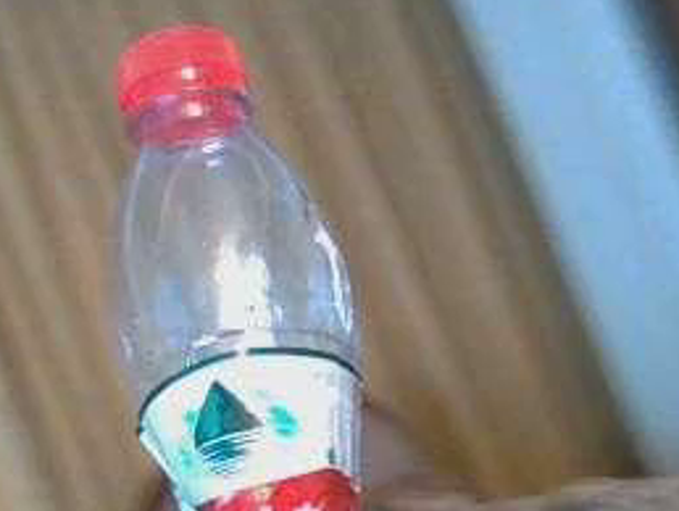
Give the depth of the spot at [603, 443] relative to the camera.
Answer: 312cm
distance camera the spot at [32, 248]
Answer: 239cm
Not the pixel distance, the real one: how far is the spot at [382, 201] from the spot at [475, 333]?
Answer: 47cm
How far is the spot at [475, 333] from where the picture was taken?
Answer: 301cm
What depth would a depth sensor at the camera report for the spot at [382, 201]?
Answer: 290cm
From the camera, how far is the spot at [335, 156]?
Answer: 291cm
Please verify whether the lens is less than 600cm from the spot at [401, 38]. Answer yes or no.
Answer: yes
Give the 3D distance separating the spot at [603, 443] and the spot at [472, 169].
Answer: 90cm
